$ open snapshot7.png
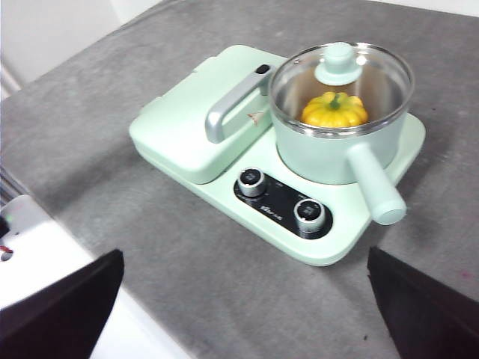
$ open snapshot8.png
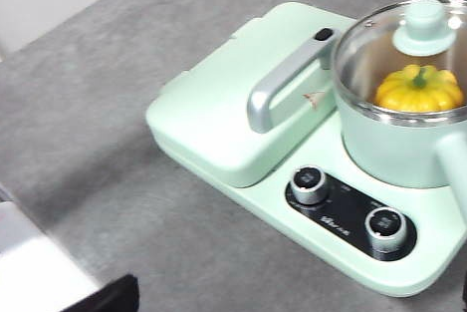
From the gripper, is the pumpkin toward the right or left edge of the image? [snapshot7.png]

right

